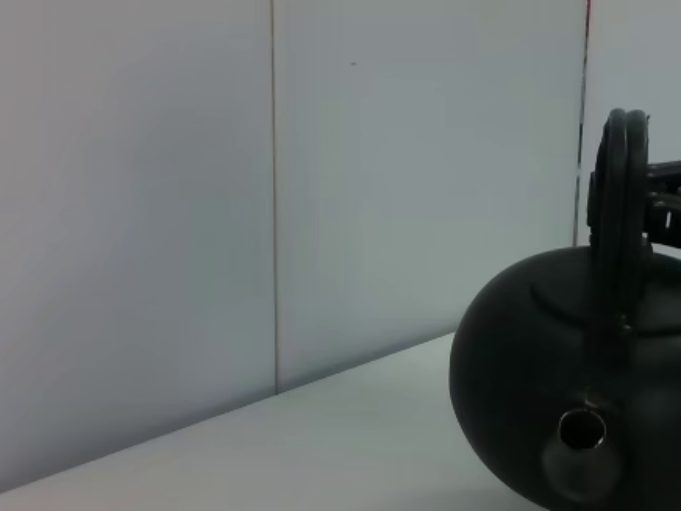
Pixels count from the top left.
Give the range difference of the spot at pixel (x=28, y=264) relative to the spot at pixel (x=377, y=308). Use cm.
-22.2 centimeters

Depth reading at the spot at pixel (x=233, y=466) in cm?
50.6 centimeters

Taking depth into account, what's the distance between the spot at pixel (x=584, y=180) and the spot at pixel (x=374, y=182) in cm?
32.3 centimeters

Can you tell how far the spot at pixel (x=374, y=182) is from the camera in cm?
68.5 centimeters

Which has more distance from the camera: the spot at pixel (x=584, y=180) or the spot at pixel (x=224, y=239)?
the spot at pixel (x=584, y=180)

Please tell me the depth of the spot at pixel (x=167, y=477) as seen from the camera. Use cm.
49.5 centimeters

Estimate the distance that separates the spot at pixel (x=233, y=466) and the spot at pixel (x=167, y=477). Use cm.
3.4 centimeters

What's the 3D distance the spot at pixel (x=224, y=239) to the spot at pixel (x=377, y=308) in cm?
16.8 centimeters

